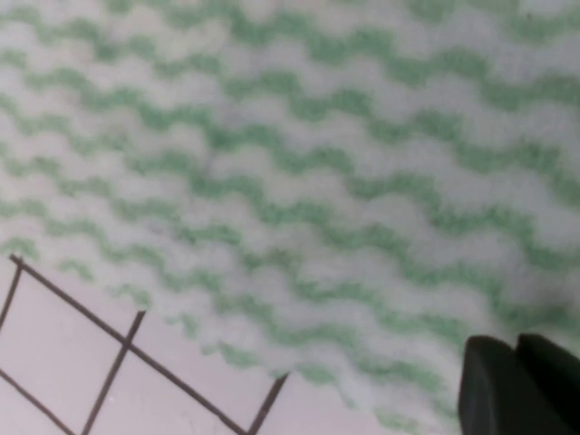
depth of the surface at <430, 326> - 0.137 m
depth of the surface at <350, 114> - 0.140 m
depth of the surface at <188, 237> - 0.159 m
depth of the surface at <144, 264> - 0.165 m
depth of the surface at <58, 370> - 0.181 m
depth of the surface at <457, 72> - 0.130 m
